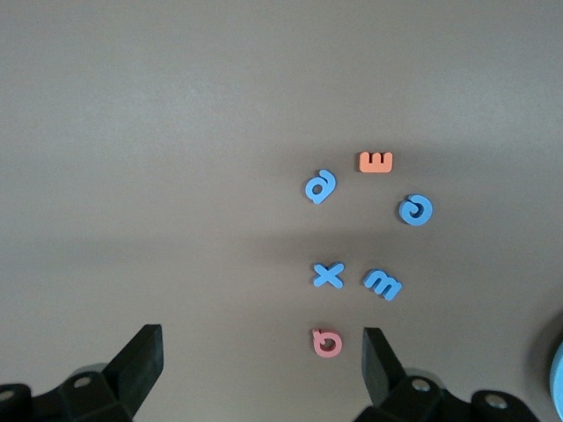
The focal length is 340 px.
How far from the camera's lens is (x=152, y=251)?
0.38 metres

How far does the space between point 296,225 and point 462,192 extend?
180 millimetres

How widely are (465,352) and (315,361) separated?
17.9cm

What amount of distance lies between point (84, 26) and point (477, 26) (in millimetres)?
378

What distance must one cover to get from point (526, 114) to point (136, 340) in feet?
1.31

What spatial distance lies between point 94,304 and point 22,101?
0.23 meters

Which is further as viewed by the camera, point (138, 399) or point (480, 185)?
point (480, 185)

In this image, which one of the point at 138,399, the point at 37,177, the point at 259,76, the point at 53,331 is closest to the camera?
the point at 138,399

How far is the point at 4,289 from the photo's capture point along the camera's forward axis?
385 mm

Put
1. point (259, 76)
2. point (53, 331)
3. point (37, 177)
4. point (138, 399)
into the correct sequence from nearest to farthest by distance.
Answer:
point (138, 399)
point (259, 76)
point (37, 177)
point (53, 331)

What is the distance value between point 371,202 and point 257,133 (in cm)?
14.0

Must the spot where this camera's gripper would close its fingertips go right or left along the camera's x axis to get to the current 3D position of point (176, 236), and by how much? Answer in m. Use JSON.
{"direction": "left", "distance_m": 0.107}

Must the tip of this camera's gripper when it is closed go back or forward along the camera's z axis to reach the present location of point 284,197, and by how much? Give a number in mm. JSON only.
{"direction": "forward", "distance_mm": 197}

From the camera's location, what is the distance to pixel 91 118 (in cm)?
34.3

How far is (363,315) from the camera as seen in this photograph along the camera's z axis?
0.39 m

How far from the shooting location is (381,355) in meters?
0.12

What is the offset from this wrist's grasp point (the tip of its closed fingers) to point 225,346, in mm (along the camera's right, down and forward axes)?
(-59, 94, 236)

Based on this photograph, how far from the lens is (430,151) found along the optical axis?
1.151ft

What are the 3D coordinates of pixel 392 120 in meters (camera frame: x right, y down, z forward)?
(0.110, -0.095, 0.344)

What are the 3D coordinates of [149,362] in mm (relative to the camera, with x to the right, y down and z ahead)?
(-54, 60, 137)

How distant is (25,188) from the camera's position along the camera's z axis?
0.36 meters

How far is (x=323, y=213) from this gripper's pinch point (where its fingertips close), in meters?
0.22

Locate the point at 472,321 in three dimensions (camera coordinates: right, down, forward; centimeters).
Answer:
(21.9, 12.4, 39.3)

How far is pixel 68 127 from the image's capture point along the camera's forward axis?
34.6 centimetres

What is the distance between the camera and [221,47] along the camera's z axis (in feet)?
1.08

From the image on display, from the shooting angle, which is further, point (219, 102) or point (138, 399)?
point (219, 102)

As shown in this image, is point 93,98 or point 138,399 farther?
point 93,98
